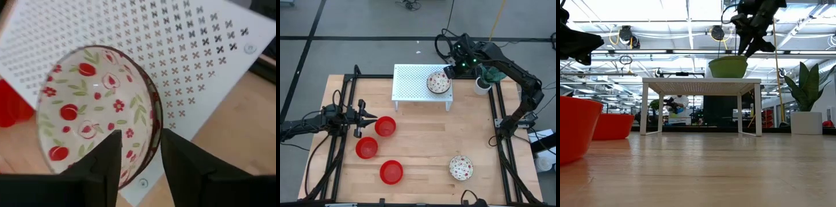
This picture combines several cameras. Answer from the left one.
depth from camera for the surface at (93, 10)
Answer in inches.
9.5 inches
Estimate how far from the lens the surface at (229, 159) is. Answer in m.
0.323 meters
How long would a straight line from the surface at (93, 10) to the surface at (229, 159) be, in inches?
12.3 inches
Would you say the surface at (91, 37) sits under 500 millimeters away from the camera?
yes
